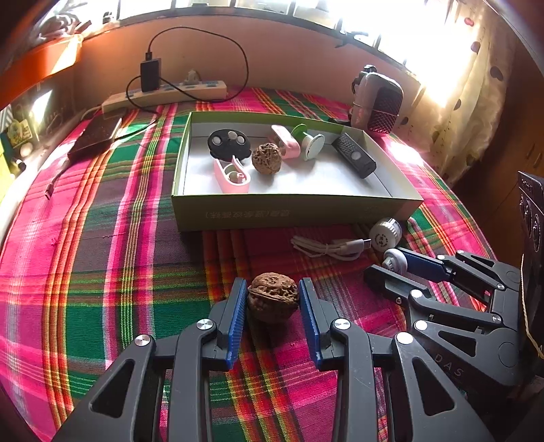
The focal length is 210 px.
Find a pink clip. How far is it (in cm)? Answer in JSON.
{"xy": [289, 148], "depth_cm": 21.0}
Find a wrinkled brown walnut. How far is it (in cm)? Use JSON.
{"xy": [272, 296], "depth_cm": 10.5}
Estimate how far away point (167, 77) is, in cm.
34.6
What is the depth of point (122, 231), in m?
0.135
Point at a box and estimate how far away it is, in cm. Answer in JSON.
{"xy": [331, 181], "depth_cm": 22.0}
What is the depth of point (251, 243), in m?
0.152
